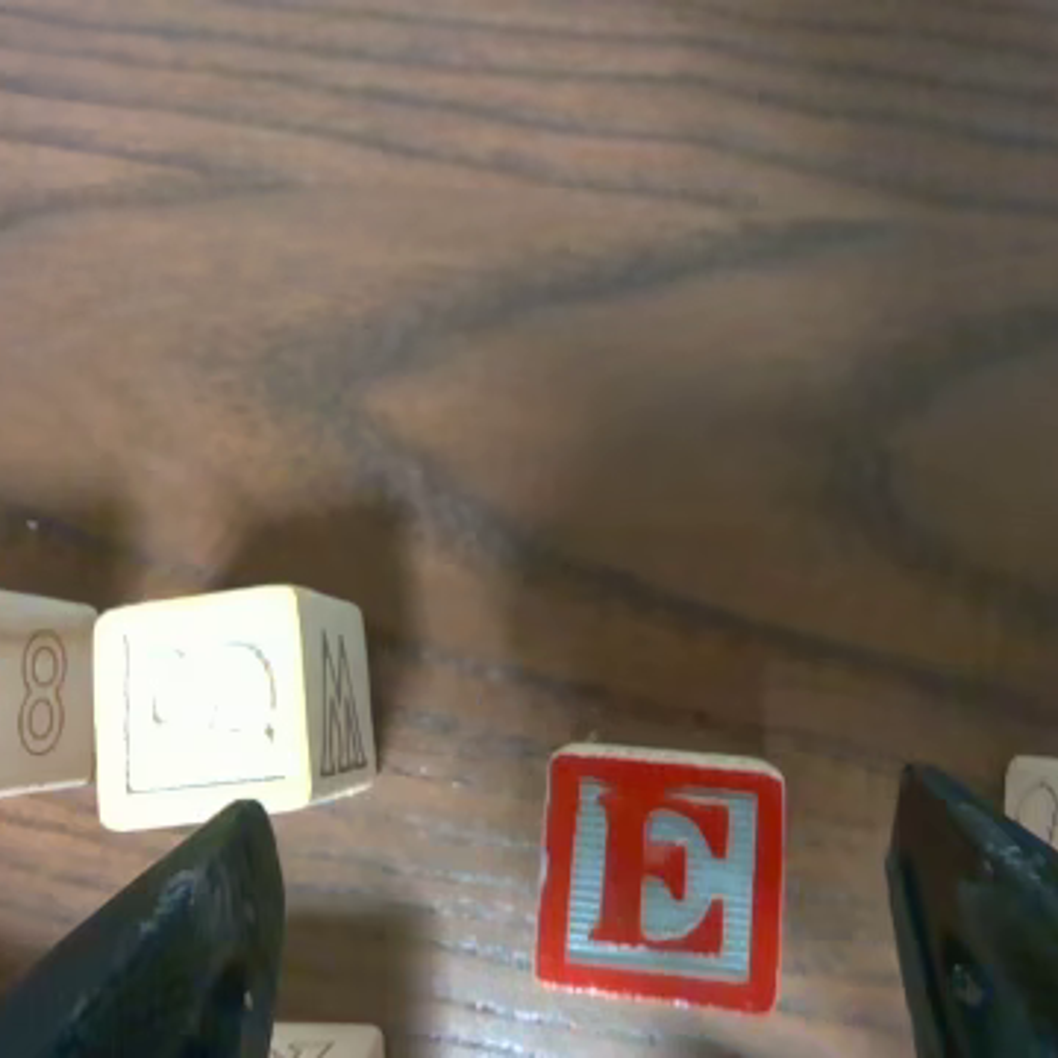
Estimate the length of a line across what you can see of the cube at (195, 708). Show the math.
Actual size ≈ 3.9 cm
Edge pixels: (98, 719), (369, 689)
Size in the image = √((369 − 98)² + (719 − 689)²) = 273 px
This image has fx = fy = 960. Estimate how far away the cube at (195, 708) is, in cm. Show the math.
Distance = focal length × actual size ÷ size in the image = 960 × 3.9 ÷ 273 = 13.7 cm
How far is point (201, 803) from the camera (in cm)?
12.6
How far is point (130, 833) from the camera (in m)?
0.16
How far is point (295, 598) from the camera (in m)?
0.13
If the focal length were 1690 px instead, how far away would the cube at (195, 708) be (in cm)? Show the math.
Distance = focal length × actual size ÷ size in the image = 1690 × 3.9 ÷ 273 = 24.1 cm
